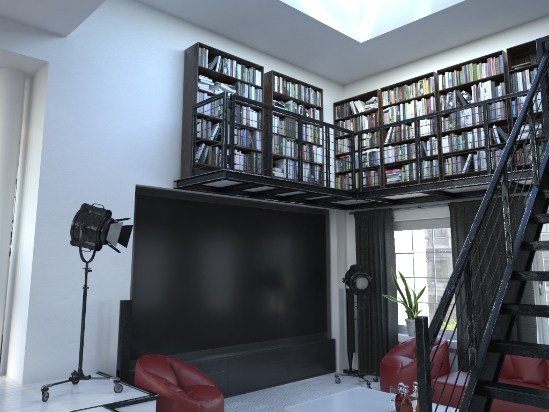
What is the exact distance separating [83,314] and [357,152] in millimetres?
4601

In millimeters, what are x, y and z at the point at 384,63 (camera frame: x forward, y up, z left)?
(7074, 1836, -1632)

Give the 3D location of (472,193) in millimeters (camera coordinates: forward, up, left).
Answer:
(6078, -83, -2535)

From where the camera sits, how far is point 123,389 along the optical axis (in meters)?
4.04

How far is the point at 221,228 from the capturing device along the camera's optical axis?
236 inches

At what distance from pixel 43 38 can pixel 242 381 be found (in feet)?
14.6

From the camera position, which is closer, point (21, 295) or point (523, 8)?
point (21, 295)

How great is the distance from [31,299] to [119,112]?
6.76ft

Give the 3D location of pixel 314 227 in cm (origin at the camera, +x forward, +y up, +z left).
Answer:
(722, -61, -62)

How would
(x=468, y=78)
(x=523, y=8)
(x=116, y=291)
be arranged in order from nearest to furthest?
(x=116, y=291), (x=523, y=8), (x=468, y=78)

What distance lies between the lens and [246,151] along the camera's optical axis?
6067 millimetres

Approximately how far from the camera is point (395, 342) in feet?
21.6

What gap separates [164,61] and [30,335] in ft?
10.5

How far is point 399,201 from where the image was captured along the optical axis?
685 cm

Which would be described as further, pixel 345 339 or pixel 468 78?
pixel 345 339

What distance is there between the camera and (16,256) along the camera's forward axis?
4.71m

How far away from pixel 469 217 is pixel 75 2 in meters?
5.03

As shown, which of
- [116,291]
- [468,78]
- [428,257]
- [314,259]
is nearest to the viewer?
[116,291]

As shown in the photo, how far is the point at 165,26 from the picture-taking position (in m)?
5.64

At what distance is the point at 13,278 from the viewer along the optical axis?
186 inches

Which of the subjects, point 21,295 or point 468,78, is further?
point 468,78

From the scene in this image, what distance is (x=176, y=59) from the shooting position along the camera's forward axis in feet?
18.7

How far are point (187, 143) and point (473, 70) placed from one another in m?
3.71
